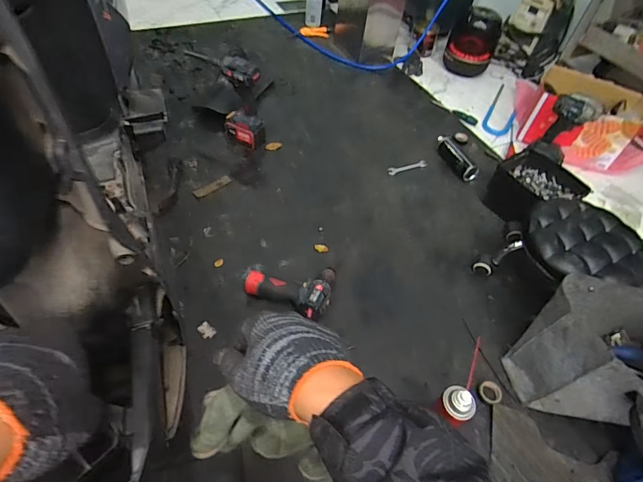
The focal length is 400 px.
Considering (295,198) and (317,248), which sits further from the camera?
(295,198)

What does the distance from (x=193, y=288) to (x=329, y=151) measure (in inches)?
21.47

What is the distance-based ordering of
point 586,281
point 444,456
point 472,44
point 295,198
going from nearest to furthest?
1. point 444,456
2. point 586,281
3. point 295,198
4. point 472,44

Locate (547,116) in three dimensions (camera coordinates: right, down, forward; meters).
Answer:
(0.707, -0.389, 1.252)

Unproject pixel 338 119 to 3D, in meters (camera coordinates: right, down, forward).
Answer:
(0.062, -0.445, 1.471)

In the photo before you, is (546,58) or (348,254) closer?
(348,254)

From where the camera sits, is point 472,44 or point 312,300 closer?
point 312,300

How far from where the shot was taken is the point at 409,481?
0.248m

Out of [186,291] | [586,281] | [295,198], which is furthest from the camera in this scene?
[295,198]

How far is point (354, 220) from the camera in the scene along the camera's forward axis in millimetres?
1108

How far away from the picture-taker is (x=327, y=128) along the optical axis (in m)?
1.433

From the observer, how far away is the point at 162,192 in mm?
1111

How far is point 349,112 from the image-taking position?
4.897 ft

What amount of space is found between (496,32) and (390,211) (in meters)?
0.901

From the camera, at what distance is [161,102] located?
2.673ft

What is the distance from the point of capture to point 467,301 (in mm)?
1018

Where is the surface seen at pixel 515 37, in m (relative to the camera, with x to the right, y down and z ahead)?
(0.790, -0.828, 1.634)

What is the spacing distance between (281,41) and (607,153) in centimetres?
127.6

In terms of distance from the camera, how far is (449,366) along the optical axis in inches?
36.14

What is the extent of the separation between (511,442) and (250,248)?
72.7 centimetres

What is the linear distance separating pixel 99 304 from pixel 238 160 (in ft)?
3.136

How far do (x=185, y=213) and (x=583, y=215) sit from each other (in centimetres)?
98.1

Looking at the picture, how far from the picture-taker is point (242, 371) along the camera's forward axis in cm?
33.8
